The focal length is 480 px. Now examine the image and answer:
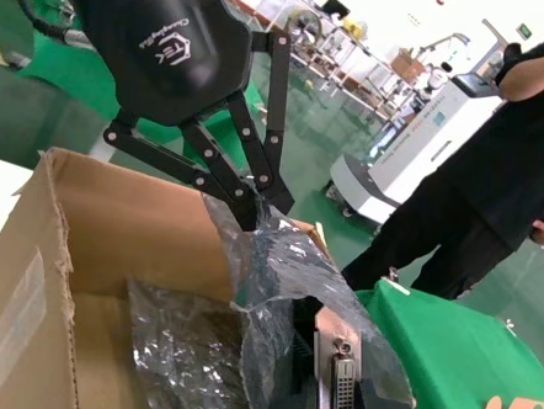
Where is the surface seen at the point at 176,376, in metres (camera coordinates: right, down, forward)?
(-0.093, 0.169, 0.479)

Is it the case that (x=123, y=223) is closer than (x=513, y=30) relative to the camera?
Yes

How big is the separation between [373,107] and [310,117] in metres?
2.047

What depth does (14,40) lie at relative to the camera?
7.605 ft

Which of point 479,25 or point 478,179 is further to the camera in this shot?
point 479,25

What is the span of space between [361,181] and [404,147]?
0.361 meters

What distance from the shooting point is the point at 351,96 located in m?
5.977

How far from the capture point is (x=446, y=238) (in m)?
1.647

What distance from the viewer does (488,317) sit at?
1.266m

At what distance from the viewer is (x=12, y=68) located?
85.18 inches

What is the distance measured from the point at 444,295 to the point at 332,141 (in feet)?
9.227

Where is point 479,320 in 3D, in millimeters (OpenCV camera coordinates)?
(539, 303, 1207)

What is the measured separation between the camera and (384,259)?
5.874 feet

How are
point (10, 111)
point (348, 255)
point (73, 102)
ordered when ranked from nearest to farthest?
1. point (10, 111)
2. point (73, 102)
3. point (348, 255)

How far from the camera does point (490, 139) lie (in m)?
1.530

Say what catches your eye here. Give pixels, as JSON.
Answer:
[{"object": "thin dark graphics card", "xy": [340, 389]}]

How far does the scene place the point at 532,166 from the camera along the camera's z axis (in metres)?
1.440

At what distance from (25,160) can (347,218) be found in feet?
6.509
